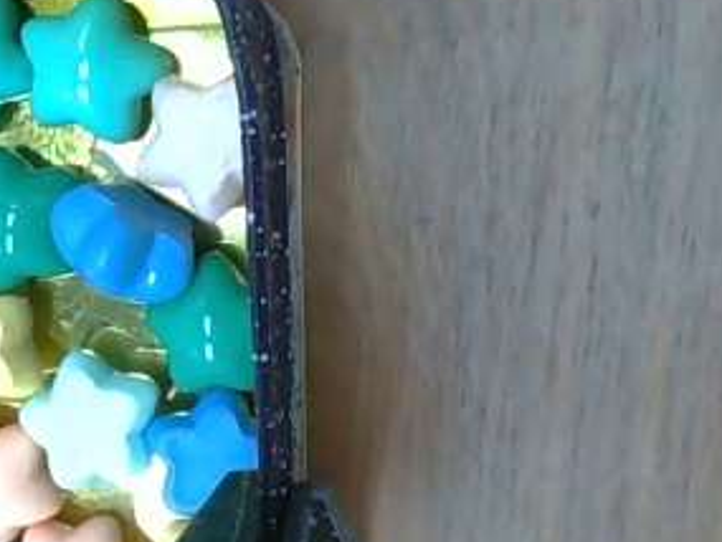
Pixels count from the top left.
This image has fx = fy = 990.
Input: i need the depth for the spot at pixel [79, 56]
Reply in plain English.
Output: Estimated at 15.4 centimeters.
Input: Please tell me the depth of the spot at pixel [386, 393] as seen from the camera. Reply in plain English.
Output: 18.0 centimeters or so.
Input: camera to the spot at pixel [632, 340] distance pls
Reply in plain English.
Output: About 17.7 centimeters.
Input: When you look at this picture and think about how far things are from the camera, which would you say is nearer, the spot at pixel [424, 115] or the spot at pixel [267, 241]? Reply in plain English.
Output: The spot at pixel [267, 241], by the look of it.
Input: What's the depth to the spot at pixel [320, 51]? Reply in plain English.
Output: Approximately 17.1 centimeters.
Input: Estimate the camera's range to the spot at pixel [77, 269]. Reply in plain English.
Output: I'd estimate 15.7 centimeters.
